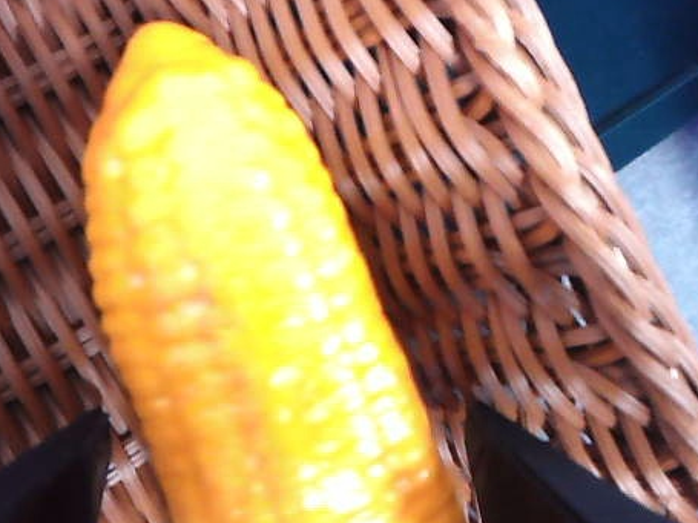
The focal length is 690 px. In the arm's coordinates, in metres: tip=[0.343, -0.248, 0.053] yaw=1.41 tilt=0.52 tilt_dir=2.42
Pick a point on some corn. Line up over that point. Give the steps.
Corn: at (266, 379)
Going straight down, the gripper lands at: (296, 424)
Error right in the picture ~ -0.011 m
Error up in the picture ~ 0.009 m
Picture right, in the arm's axes = (cos(yaw), sin(yaw)) = (cos(1.41), sin(1.41)) = (0.160, 0.987)
Picture up, in the arm's axes = (-sin(yaw), cos(yaw)) = (-0.987, 0.160)
Move = error right * picture right + error up * picture up = -0.011 * (0.160, 0.987) + 0.009 * (-0.987, 0.160) = (-0.011, -0.009) m
Target = tip + move = (0.343, -0.248) + (-0.011, -0.009) = (0.332, -0.257) m
Distance to move = sqrt((-0.011)**2 + (-0.009)**2) = 0.014 m
Lined up already (within 0.02 m)? 0.014 < 0.02, so yes
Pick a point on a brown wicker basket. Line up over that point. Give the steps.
Brown wicker basket: at (479, 164)
Going straight down, the gripper lands at: (296, 424)
Error right in the picture ~ 0.024 m
Error up in the picture ~ 0.042 m
Picture right, in the arm's axes = (cos(yaw), sin(yaw)) = (cos(1.41), sin(1.41)) = (0.160, 0.987)
Picture up, in the arm's axes = (-sin(yaw), cos(yaw)) = (-0.987, 0.160)
Move = error right * picture right + error up * picture up = 0.024 * (0.160, 0.987) + 0.042 * (-0.987, 0.160) = (-0.038, 0.030) m
Target = tip + move = (0.343, -0.248) + (-0.038, 0.030) = (0.305, -0.218) m
Distance to move = sqrt((-0.038)**2 + 0.030**2) = 0.048 m
Lined up already (within 0.02 m)? 0.048 >= 0.02, so no
